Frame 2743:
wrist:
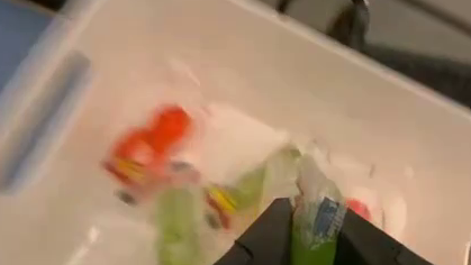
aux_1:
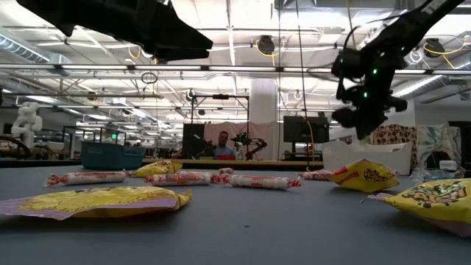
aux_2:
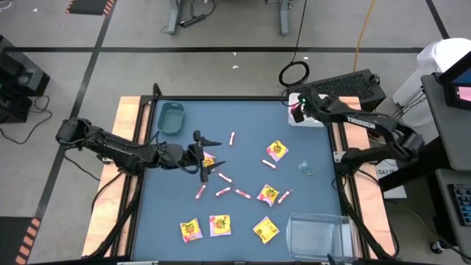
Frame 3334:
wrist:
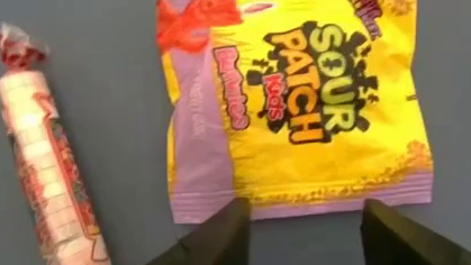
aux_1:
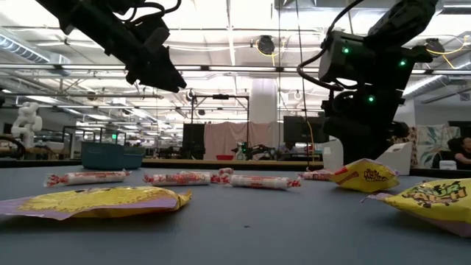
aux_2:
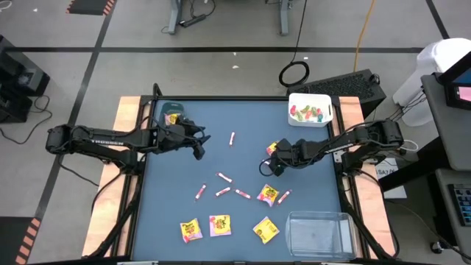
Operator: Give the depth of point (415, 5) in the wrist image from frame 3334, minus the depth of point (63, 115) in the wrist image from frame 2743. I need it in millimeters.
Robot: -31 millimetres
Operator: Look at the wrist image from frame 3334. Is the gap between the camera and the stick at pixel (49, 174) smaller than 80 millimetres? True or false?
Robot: False
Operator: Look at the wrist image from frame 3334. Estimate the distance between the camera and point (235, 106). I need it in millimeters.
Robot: 106 millimetres
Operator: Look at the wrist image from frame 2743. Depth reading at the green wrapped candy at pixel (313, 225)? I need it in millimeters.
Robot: 86 millimetres
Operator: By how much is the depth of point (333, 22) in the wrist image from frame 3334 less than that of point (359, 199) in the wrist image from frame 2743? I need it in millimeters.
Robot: 79 millimetres
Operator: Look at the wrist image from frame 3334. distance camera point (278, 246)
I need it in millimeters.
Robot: 110 millimetres
